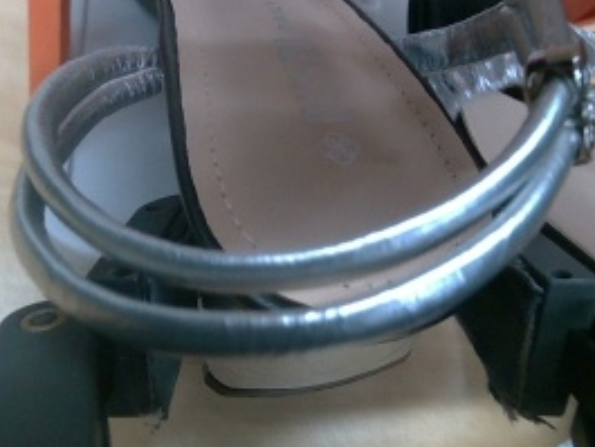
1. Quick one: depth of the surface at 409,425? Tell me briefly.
Looks like 0.138 m.
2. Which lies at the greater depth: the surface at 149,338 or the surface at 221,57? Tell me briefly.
The surface at 221,57 is more distant.
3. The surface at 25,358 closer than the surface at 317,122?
Yes
